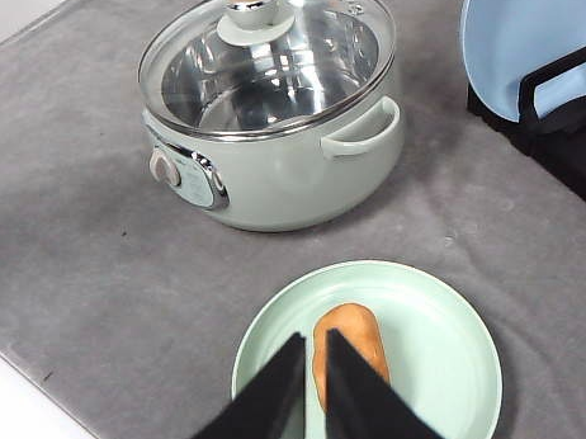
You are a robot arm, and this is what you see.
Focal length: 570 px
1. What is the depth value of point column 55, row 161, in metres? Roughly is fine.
0.70m from the camera.
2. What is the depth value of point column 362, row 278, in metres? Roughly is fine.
0.50m from the camera.
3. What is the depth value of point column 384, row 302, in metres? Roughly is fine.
0.48m from the camera.
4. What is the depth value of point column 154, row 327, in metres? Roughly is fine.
0.52m from the camera.
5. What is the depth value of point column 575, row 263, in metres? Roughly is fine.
0.48m from the camera.
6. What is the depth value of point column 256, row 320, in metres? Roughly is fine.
0.47m from the camera.
